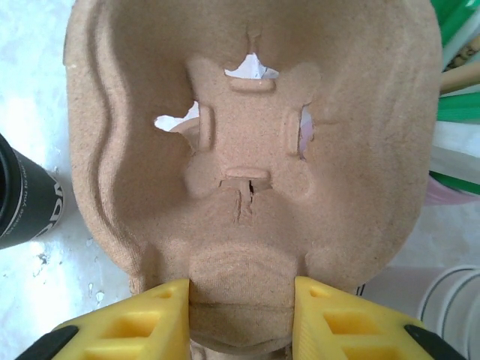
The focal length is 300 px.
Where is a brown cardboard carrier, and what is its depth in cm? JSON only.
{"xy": [219, 206], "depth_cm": 10.9}
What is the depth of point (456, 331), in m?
0.163
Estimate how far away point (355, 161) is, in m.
0.094
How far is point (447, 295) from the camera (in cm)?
17.9
